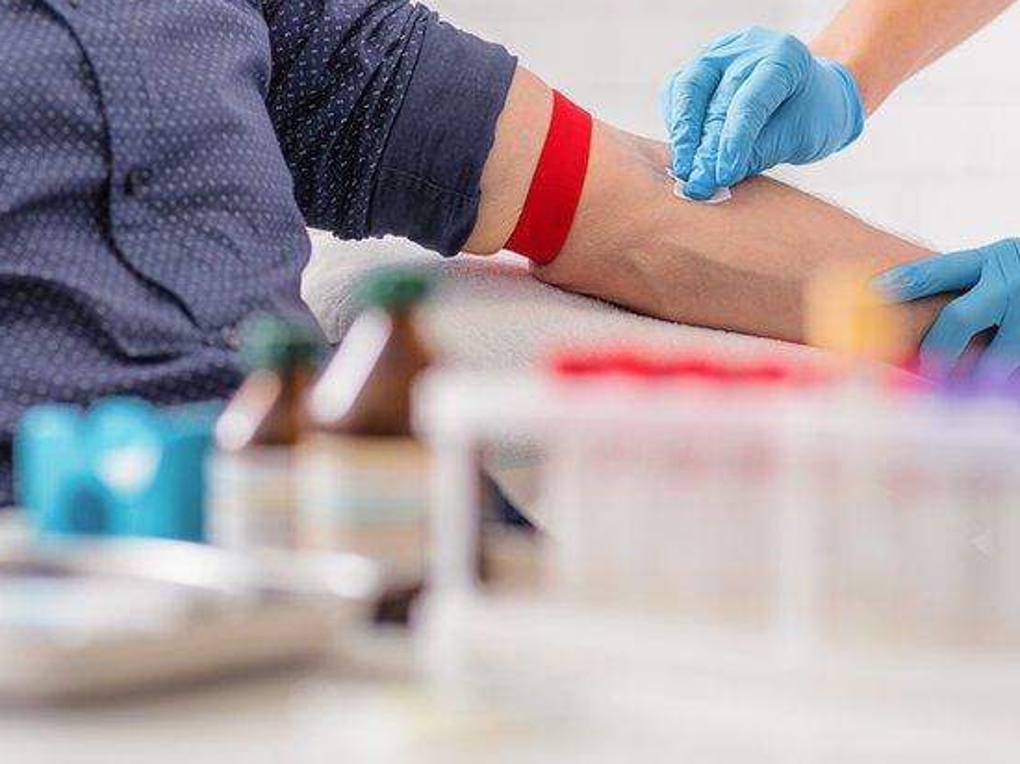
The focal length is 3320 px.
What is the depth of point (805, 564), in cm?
127.7
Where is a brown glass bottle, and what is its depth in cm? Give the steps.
Location: (369, 434)
Opposite edges: (358, 553), (384, 271)
Size in the image = √((384 − 358)² + (553 − 271)²) = 283 px
Physical size ≈ 12.0 cm
Distance = focal length × physical size / size in the image = 3320 × 12.0 / 283 = 140.8 cm
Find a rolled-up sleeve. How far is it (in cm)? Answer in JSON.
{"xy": [375, 91], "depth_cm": 207.1}
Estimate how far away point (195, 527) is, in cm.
146.5
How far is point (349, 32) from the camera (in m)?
2.088
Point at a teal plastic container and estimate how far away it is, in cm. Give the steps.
Location: (115, 470)
Opposite edges: (17, 470), (206, 468)
Size in the image = √((206 − 17)² + (470 − 468)²) = 189 px
Physical size ≈ 8.3 cm
Distance = focal length × physical size / size in the image = 3320 × 8.3 / 189 = 145.8 cm
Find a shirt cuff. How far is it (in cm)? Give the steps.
Location: (442, 140)
Opposite edges: (414, 240), (471, 36)
Size in the image = √((471 − 414)² + (240 − 36)²) = 212 px
Physical size ≈ 13.3 cm
Distance = focal length × physical size / size in the image = 3320 × 13.3 / 212 = 208.3 cm
